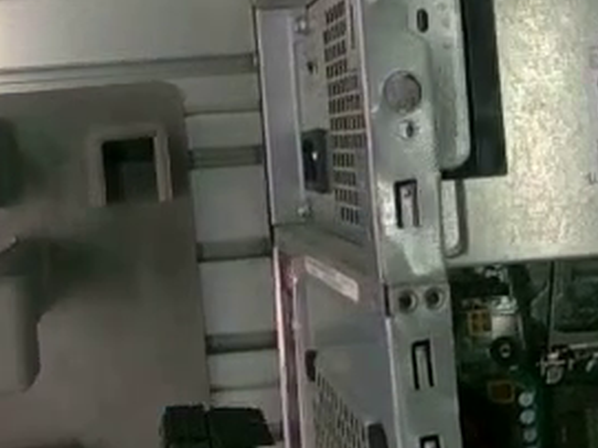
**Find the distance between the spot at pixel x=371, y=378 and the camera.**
234 mm

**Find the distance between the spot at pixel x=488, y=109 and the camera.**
220 mm

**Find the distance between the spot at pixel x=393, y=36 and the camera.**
212 mm

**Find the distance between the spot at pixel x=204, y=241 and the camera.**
381 mm

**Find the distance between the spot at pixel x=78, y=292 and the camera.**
366 mm

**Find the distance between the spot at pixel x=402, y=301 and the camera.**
217 mm

